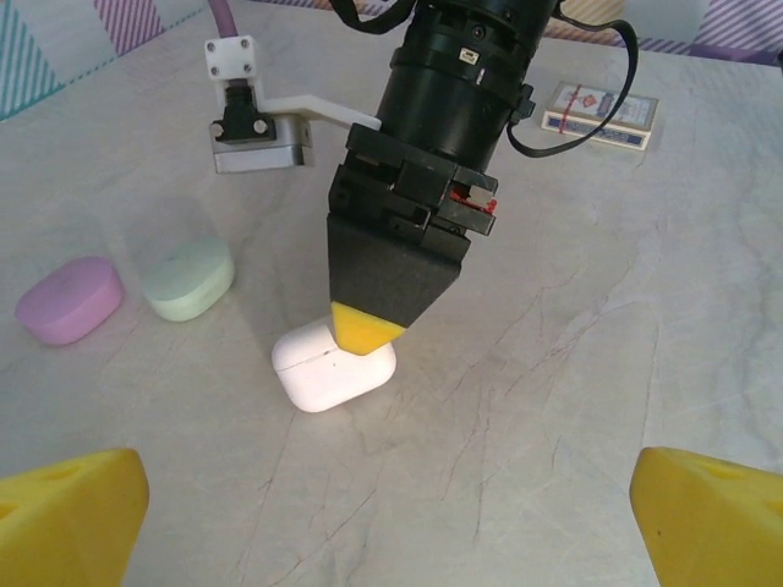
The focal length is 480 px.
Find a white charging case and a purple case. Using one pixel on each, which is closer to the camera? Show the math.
White charging case: pixel (334, 368), depth ≈ 23.8 cm
Purple case: pixel (71, 299), depth ≈ 28.2 cm
Depths: 23.8 < 28.2
Closer: white charging case
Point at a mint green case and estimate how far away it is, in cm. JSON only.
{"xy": [186, 278], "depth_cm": 28.8}
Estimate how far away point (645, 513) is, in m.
0.092
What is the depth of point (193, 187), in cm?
39.2
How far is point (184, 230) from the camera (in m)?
0.357
